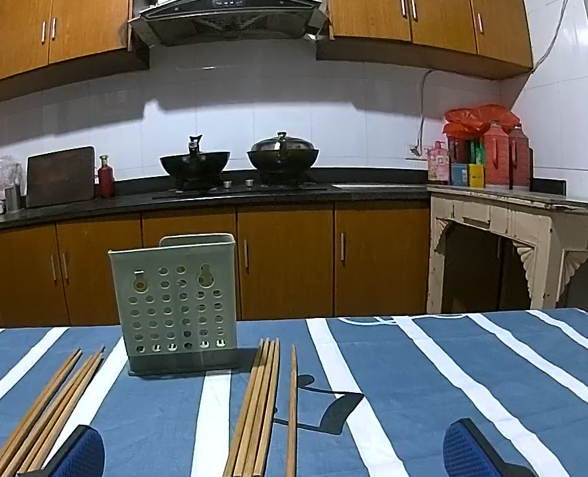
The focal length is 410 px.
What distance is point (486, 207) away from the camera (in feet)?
3.852

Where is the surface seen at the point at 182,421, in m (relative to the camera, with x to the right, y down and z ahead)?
(-0.102, 0.165, 0.337)

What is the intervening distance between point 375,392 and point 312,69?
80.72 inches

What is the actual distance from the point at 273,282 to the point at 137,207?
63.4 cm

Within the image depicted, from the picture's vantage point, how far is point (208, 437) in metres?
0.313

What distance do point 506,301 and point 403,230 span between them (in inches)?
25.88

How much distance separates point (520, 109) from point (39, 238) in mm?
2578

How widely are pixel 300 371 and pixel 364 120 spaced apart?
196.5cm

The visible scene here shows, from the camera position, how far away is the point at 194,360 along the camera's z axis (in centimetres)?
44.1

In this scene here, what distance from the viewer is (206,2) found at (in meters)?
1.581

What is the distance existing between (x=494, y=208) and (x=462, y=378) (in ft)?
2.852

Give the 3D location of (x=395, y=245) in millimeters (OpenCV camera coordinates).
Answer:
(428, 22, 1696)

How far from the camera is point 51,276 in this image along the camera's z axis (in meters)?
1.554

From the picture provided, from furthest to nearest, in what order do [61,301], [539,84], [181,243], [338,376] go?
1. [539,84]
2. [61,301]
3. [181,243]
4. [338,376]

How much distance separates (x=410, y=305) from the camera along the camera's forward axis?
68.84 inches

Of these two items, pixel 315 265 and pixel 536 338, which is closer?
pixel 536 338

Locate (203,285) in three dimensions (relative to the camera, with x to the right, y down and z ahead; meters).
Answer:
(-0.096, 0.049, 0.428)

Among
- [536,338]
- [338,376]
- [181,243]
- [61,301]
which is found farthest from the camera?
[61,301]

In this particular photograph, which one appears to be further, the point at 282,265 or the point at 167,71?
the point at 167,71

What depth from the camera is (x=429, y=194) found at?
65.05 inches

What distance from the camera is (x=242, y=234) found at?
162.5cm

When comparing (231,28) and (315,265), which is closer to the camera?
(315,265)

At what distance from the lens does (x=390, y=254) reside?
66.96 inches
